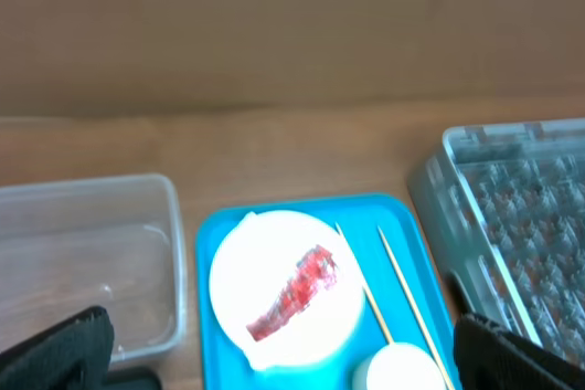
The TCP must translate sideways to align with the wooden chopstick at [390, 253], by 0.145 metres to the right.
The TCP must translate sideways to align with the red scrap, by 0.035 metres to the right.
The forward offset of the red scrap from the gripper's fingertips along the gripper's pointing direction is 0.273 metres.
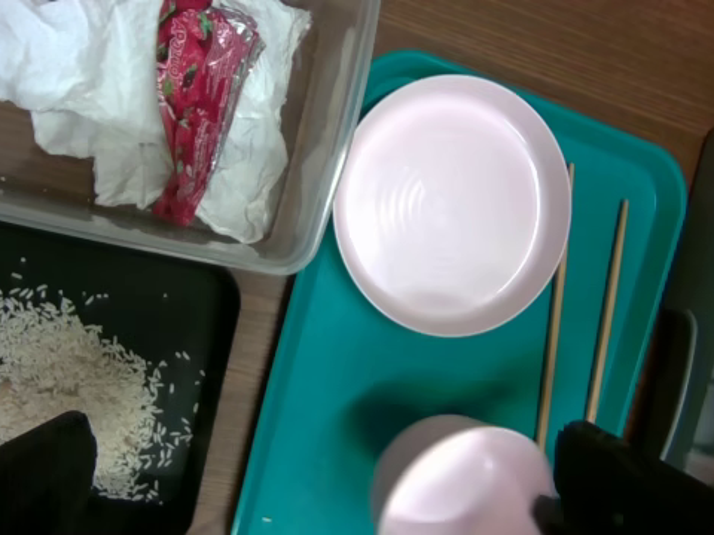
The TCP must translate sideways to align with the wooden chopstick at [625, 202], by 0.249 metres to the right.
The forward offset of the wooden chopstick at [625, 202] from the gripper's fingertips along the gripper's pointing direction is 0.314 metres.
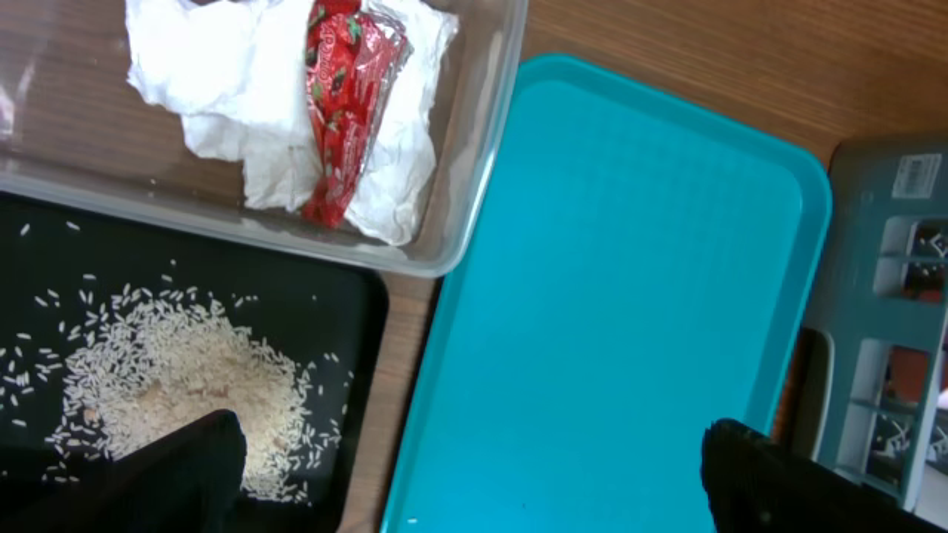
The TCP must translate sideways to align with the black tray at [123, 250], by 0.217 metres to the left.
The forward offset of the black tray from the gripper's fingertips along the gripper's pointing direction is 0.198 metres.
